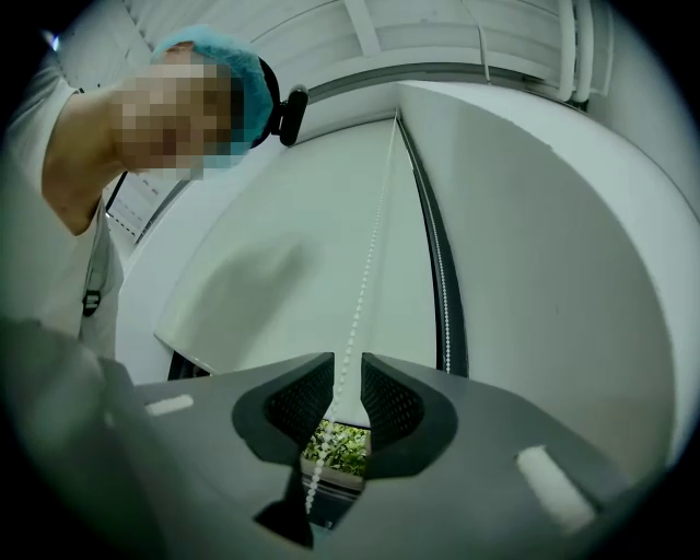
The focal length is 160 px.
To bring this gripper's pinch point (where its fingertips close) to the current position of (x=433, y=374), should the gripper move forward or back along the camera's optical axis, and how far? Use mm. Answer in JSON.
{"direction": "back", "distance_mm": 41}

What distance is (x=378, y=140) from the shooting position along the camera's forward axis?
57.1 cm

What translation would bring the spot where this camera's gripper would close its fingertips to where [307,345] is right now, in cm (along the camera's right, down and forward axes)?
(-6.1, 5.7, 14.2)

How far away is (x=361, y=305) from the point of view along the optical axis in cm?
26.2

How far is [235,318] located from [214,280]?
17.2cm

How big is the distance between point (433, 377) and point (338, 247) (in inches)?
11.49

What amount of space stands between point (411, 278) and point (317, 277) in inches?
6.64

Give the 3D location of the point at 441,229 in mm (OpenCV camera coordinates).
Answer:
(178, -93, 293)

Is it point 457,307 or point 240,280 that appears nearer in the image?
point 457,307

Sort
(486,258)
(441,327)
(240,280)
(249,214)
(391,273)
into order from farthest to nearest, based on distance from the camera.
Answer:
(249,214)
(240,280)
(391,273)
(441,327)
(486,258)

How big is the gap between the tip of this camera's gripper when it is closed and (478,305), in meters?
0.168

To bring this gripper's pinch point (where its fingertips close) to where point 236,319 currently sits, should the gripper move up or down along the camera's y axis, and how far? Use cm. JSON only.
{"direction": "down", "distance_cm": 3.9}

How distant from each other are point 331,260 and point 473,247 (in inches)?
9.24

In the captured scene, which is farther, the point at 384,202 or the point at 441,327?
the point at 384,202

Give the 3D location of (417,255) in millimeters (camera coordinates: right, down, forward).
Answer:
(120, -38, 283)

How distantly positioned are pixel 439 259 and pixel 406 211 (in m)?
0.137

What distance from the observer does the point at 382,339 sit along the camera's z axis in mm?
231

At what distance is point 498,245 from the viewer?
4.60 inches

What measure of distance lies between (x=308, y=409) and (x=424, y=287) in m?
0.239

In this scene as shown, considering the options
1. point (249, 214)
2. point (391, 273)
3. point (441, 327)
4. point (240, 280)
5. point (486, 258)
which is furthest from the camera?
point (249, 214)

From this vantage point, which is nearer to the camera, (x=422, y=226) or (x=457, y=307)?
(x=457, y=307)

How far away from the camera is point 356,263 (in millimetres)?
303

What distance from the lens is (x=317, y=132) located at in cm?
80.2

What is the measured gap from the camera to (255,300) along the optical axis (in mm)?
313

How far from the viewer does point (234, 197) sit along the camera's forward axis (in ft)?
2.005

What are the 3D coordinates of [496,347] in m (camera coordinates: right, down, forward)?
(0.135, 0.066, 0.117)

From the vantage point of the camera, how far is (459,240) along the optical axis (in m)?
0.220
